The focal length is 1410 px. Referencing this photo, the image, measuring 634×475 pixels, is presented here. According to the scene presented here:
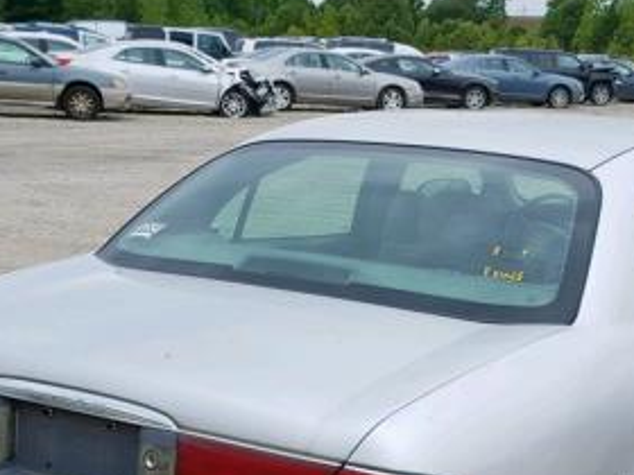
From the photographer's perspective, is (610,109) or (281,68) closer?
(281,68)

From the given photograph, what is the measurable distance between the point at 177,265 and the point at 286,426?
3.75 feet

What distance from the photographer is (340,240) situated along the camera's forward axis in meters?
3.77

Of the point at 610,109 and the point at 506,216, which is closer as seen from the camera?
the point at 506,216

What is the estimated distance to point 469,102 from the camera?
3582 cm

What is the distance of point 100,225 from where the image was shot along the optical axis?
1223 cm

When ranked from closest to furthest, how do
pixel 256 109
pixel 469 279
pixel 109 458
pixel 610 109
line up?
pixel 109 458 < pixel 469 279 < pixel 256 109 < pixel 610 109

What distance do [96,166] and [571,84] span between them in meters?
24.4

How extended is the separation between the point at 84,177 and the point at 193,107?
12.1 meters

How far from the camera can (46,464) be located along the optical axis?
9.86 feet

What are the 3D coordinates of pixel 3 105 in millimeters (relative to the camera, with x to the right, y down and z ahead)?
(-5437, -2287, 25128)

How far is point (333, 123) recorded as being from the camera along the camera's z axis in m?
4.42

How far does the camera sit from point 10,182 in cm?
1502

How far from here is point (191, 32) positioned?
3970 cm

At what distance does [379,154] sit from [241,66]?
2613cm

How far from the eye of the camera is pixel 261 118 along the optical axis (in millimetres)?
28995

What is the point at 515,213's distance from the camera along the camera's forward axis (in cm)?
362

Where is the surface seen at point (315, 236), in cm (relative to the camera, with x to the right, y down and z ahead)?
(0, 0, 388)

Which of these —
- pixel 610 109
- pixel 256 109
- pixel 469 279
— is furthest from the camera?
pixel 610 109

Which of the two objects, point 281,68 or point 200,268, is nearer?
point 200,268

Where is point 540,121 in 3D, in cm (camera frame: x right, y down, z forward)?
(70, -37, 444)

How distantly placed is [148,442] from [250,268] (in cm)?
91

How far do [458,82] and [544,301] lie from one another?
3233cm
